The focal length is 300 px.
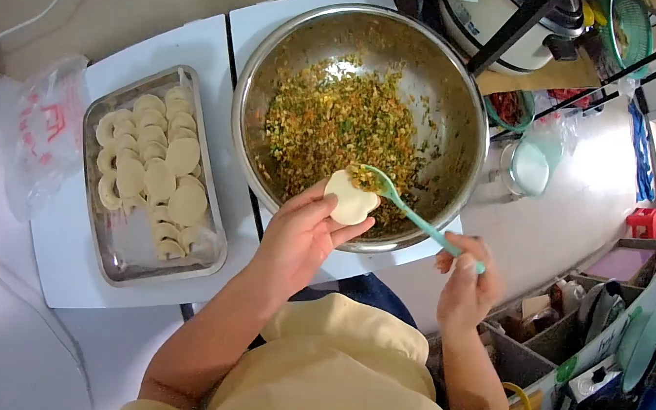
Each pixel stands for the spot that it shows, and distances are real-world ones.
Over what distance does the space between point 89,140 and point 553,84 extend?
37.16 inches

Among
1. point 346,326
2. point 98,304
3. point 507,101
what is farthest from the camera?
point 507,101

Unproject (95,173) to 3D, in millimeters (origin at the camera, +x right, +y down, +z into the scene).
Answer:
(-422, -50, 422)

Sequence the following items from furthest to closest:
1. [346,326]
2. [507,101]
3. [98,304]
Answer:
[507,101]
[98,304]
[346,326]

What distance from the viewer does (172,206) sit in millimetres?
442

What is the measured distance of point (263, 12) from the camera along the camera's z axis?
1.584 feet

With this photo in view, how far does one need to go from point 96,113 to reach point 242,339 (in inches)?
19.09

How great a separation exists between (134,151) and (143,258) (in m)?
0.192

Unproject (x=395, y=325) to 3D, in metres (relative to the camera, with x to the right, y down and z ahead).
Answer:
(0.098, 0.176, 0.403)

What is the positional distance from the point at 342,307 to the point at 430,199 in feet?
0.665

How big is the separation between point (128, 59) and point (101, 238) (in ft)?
1.178

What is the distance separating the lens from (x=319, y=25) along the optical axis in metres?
0.386

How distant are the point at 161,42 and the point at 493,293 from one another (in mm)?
1544

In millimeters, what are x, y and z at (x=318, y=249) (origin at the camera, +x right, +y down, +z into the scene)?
(-9, 47, 310)

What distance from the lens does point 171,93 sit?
443mm

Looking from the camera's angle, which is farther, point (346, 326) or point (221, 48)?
point (221, 48)

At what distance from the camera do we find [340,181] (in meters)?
0.320

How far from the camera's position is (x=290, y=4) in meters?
0.491

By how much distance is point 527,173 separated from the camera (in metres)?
1.207

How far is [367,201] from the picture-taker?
325 millimetres

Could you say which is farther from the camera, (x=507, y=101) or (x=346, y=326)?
(x=507, y=101)

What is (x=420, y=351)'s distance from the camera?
39.8 centimetres
